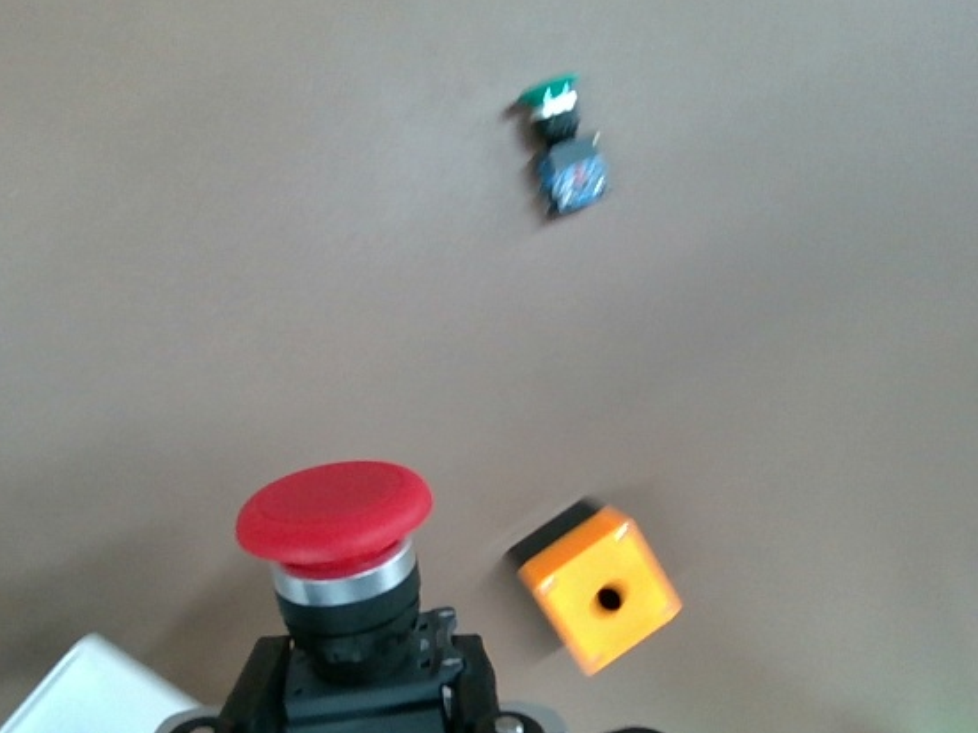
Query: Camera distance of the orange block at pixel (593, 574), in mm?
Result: 438
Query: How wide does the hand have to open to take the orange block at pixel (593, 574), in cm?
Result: 8
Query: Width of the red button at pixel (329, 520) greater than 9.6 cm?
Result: Nope
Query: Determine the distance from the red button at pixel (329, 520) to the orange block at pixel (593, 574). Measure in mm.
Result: 338
